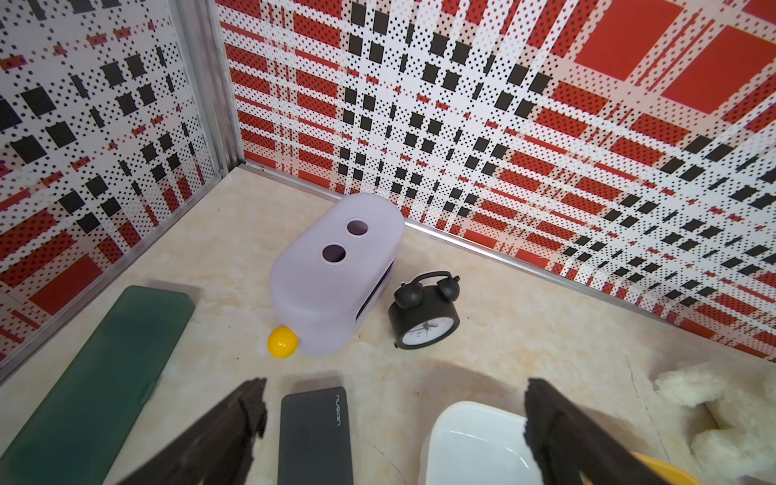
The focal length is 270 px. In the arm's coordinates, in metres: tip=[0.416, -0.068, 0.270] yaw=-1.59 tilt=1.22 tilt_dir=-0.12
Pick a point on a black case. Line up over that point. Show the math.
Black case: pixel (313, 457)
Going straight down, the gripper lands at: (328, 465)
Offset right in the image ≈ -0.015 m
Offset up in the image ≈ 0.006 m
Image right, in the arm's axes = (cos(yaw), sin(yaw)) = (cos(-1.59), sin(-1.59)) = (-0.019, -1.000)
Image up, in the arm's axes = (-sin(yaw), cos(yaw)) = (1.000, -0.019)
Move = offset right · image right + offset up · image up = -0.015 · (-0.019, -1.000) + 0.006 · (1.000, -0.019) = (0.006, 0.015) m
Goal = tip + move = (0.416, -0.068) + (0.006, 0.015) = (0.422, -0.053) m
Distance to move = √(0.006² + 0.015²) = 0.016 m
Lined up already (within 0.02 m)? 0.016 < 0.02, so yes
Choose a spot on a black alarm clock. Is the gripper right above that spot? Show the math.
Black alarm clock: pixel (421, 312)
Going straight down, the gripper lands at: (328, 465)
Offset right in the image ≈ 0.083 m
Offset up in the image ≈ 0.133 m
Image right, in the arm's axes = (cos(yaw), sin(yaw)) = (cos(-1.59), sin(-1.59)) = (-0.019, -1.000)
Image up, in the arm's axes = (-sin(yaw), cos(yaw)) = (1.000, -0.019)
Move = offset right · image right + offset up · image up = 0.083 · (-0.019, -1.000) + 0.133 · (1.000, -0.019) = (0.131, -0.086) m
Goal = tip + move = (0.416, -0.068) + (0.131, -0.086) = (0.547, -0.154) m
Distance to move = √(0.131² + (-0.086)²) = 0.157 m
Lined up (within 0.02 m)? 0.157 ≥ 0.02, so no
